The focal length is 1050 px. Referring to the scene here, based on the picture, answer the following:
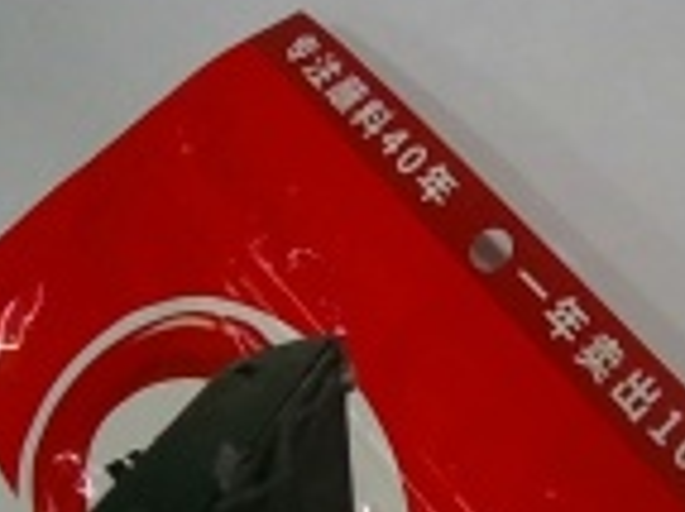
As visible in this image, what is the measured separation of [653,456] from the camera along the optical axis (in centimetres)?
15.9

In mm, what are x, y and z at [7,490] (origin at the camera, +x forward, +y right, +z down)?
(205, -59, 43)

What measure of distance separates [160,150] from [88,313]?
0.118 ft

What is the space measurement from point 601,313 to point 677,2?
81 mm

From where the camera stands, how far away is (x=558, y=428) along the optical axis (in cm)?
16.8

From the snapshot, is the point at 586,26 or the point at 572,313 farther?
the point at 586,26

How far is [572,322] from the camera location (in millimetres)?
174

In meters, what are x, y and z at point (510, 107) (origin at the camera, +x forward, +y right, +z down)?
(0.216, 0.035, -0.031)

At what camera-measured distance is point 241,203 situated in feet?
0.697

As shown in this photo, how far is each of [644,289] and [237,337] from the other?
2.98 inches

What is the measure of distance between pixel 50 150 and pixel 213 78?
42 mm

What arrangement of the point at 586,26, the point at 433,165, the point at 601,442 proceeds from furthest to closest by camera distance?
the point at 586,26
the point at 433,165
the point at 601,442

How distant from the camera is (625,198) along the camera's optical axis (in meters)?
0.198

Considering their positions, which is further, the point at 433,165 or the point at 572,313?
the point at 433,165

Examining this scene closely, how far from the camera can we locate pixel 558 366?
0.173 m

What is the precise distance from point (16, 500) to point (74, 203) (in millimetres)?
61

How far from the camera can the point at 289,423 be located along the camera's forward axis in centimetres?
8.8

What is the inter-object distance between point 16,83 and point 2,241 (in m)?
0.045

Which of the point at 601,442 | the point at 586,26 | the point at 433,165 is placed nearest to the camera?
the point at 601,442

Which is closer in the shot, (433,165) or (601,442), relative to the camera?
(601,442)

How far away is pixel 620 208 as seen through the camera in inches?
7.77

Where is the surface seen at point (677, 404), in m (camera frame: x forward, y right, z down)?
(0.160, 0.054, 0.024)

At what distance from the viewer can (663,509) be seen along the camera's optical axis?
6.12 inches
